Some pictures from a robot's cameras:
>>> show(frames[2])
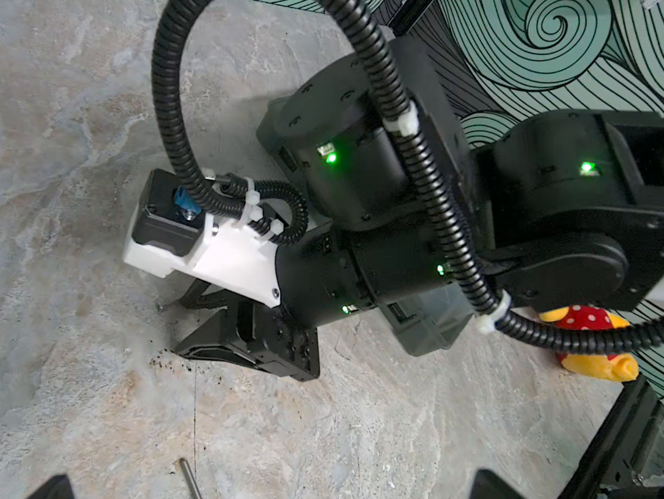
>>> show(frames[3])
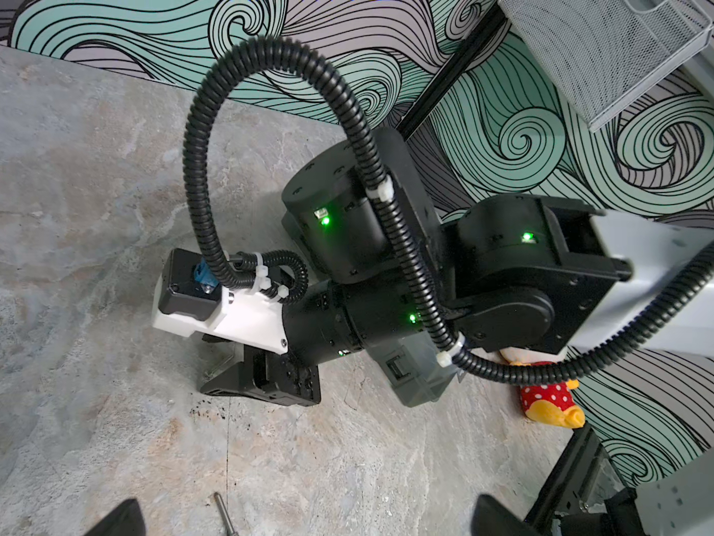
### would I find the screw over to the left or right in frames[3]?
left

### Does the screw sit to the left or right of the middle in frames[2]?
left

